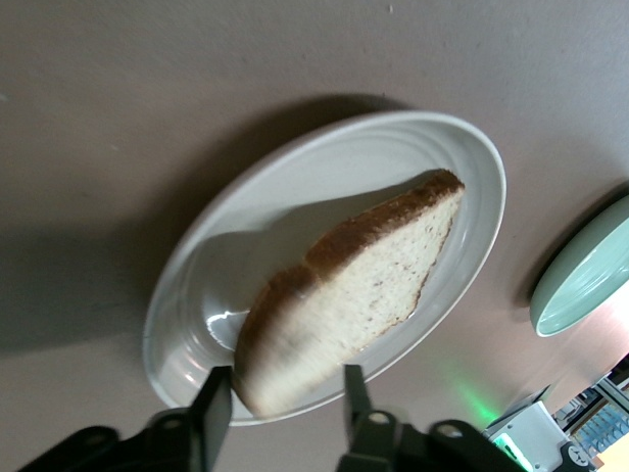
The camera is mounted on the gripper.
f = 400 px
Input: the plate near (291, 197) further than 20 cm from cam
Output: no
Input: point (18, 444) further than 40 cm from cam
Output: no
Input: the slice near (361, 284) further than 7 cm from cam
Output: yes
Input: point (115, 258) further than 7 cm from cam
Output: yes
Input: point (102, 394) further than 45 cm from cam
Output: no
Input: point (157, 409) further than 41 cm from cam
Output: no
